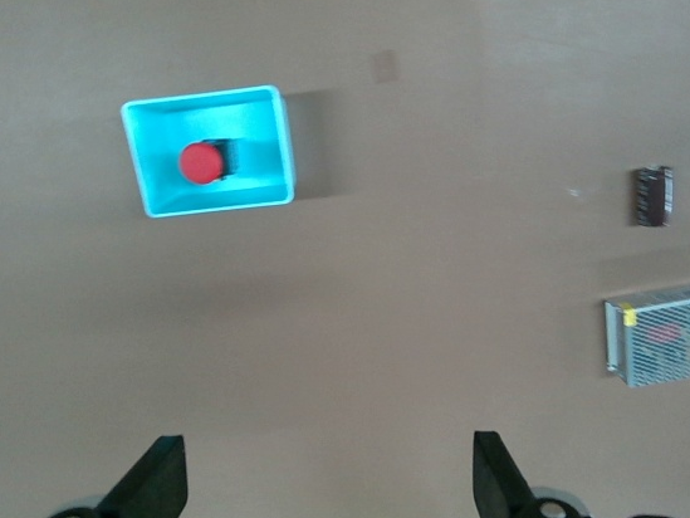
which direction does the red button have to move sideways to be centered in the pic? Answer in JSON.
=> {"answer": "right"}
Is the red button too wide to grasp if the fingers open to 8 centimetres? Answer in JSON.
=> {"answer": false}
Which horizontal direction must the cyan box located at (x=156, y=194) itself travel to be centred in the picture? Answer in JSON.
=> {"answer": "right"}
